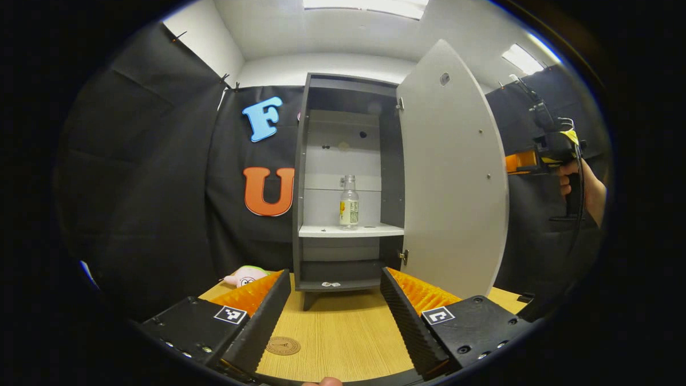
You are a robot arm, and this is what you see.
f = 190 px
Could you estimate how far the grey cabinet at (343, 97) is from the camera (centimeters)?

64.0 centimeters

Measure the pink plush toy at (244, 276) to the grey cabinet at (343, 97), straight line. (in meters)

0.861 meters

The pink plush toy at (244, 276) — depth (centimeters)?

52.9 centimeters

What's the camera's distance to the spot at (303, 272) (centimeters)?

56.1 centimeters

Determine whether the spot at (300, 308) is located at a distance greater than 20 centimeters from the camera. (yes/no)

Yes

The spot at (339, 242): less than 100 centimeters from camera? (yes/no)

Yes

